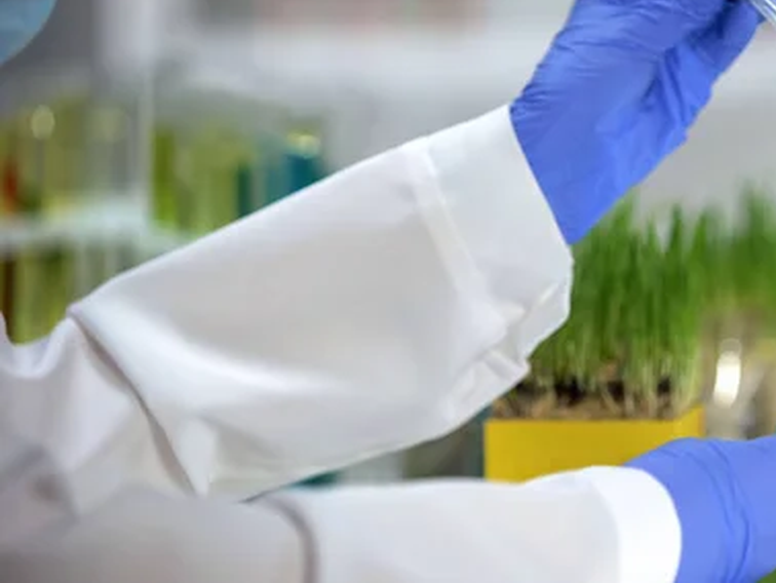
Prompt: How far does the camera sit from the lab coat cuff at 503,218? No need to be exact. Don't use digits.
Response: Forty-one inches

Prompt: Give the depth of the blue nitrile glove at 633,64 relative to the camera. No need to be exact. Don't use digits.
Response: Forty-three inches

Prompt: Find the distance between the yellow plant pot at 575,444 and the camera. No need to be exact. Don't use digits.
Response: Forty-two inches

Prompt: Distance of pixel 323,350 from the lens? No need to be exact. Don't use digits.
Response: Forty inches

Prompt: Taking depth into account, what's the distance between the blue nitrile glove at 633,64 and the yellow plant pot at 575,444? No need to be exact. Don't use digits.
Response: Seven inches

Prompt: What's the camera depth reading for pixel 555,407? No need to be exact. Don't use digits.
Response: Forty-two inches

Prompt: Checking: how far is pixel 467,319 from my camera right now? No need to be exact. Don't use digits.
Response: Forty inches

